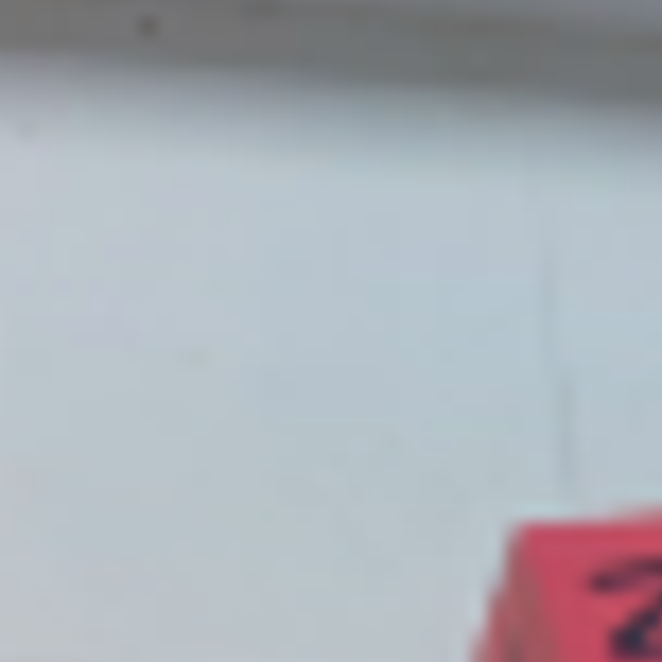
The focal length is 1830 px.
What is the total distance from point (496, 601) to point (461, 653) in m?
0.017

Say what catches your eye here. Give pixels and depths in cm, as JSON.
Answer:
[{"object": "pink block", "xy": [635, 601], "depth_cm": 26.3}]

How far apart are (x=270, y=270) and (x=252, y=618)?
0.078 m

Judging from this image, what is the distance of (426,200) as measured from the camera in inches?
14.40

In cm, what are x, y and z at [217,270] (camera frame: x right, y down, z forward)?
(-2.1, -1.1, 34.5)

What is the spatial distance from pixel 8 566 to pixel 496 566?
0.262ft

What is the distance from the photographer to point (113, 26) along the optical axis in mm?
390

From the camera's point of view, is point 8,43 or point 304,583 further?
point 8,43

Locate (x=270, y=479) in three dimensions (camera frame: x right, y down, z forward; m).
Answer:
(-0.010, 0.025, 0.314)

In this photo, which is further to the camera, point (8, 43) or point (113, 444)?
point (8, 43)

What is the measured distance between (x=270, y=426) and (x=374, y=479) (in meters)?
0.021

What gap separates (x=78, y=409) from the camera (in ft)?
1.046

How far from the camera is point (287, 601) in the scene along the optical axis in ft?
0.976

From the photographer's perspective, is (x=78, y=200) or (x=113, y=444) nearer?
(x=113, y=444)

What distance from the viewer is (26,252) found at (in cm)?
34.3

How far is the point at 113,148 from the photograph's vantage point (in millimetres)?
365

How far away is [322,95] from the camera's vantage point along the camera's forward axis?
0.383 meters

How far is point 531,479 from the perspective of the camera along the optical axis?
320 mm
